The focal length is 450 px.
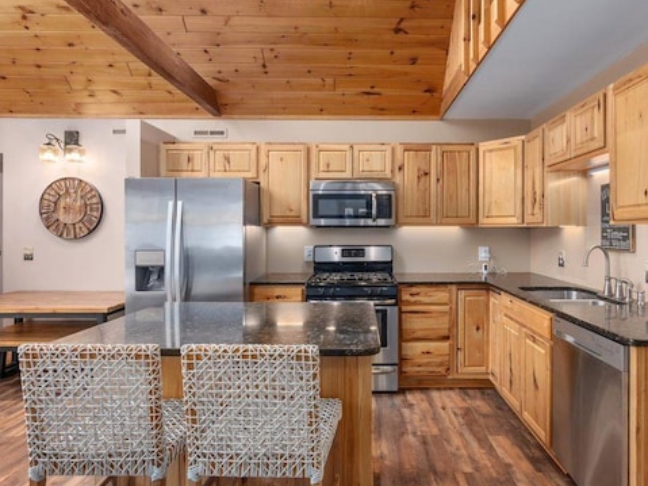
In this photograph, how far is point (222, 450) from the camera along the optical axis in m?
1.51

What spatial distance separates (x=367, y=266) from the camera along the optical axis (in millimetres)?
4638

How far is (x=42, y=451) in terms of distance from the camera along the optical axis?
1.59m

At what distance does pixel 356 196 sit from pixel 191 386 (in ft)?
9.78

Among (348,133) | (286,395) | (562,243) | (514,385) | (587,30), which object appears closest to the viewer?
(286,395)

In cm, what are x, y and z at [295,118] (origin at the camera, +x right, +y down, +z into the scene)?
(-28, -130, 475)

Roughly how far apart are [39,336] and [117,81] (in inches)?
96.9

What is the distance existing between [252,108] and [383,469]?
3603 mm

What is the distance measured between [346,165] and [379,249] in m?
0.92

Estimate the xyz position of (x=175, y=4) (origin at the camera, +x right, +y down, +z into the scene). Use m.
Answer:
(-1.23, -1.98, 3.88)

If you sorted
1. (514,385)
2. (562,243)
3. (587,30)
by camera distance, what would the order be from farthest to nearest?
1. (562,243)
2. (514,385)
3. (587,30)

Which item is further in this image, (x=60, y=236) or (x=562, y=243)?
(x=60, y=236)

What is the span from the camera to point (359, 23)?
388cm

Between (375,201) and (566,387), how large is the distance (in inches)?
94.5

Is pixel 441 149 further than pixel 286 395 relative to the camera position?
Yes

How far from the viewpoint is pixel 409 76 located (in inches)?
170

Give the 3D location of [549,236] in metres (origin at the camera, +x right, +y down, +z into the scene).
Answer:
(2.13, -0.06, 4.04)

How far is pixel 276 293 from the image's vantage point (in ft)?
13.4

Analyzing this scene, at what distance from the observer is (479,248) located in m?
4.57

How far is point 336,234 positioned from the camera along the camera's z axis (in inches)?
186

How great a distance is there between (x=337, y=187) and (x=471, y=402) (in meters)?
2.23

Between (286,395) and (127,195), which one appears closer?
(286,395)

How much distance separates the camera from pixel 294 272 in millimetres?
4759
